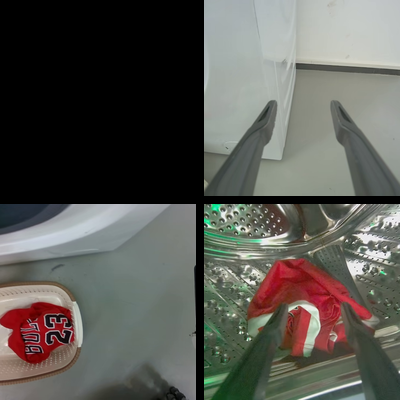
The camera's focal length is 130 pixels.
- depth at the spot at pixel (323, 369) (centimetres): 14.2
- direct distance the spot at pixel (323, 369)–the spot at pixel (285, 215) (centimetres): 29.9
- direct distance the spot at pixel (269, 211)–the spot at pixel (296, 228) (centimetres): 6.4
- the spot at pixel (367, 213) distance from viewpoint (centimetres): 27.0
